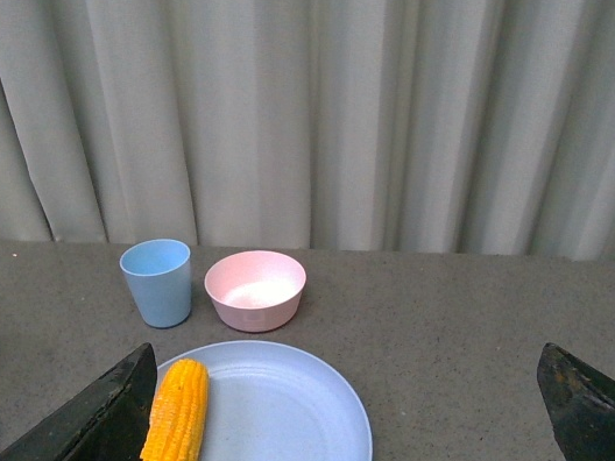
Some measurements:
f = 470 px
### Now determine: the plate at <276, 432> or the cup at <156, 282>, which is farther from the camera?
the cup

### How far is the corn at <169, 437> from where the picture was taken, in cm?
34.3 cm

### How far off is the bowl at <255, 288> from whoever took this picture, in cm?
59.1 cm

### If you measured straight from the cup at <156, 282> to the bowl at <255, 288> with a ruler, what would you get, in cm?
14.0 cm

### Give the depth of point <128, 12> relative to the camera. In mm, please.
543 mm

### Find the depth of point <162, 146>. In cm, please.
62.3 cm

